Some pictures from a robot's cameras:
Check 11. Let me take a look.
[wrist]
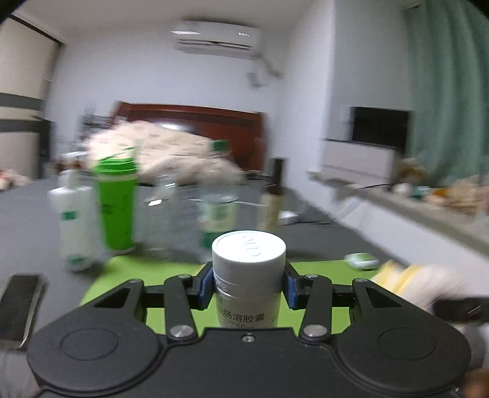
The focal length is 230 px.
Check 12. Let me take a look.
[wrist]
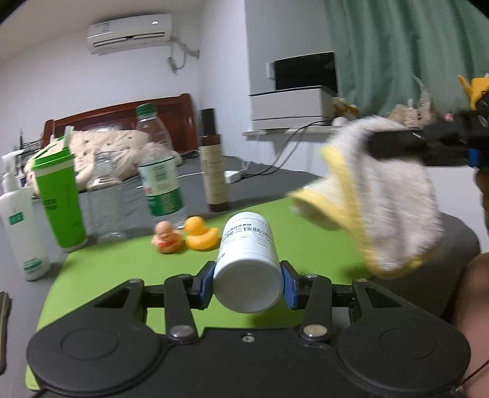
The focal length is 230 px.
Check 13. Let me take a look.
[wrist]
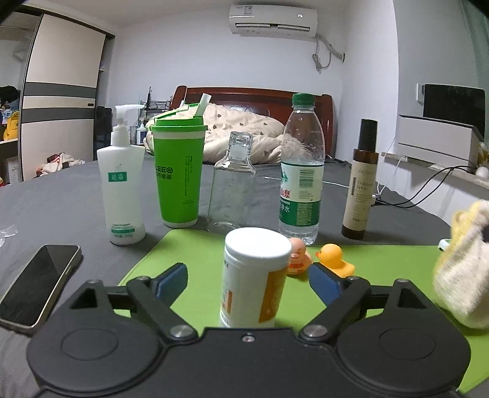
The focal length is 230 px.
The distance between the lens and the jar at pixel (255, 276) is 13.0 centimetres.
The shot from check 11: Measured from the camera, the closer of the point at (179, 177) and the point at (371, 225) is the point at (371, 225).
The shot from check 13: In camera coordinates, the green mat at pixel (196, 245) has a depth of 29.9 centimetres.
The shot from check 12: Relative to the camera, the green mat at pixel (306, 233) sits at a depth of 31.8 centimetres.
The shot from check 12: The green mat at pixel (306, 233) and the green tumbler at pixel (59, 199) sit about 39.1 centimetres from each other.
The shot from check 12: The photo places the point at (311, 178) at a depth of 64.2 centimetres.
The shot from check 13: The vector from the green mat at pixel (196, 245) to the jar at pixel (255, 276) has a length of 18.5 centimetres.
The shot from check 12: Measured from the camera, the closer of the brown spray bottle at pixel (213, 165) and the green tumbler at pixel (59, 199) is the green tumbler.
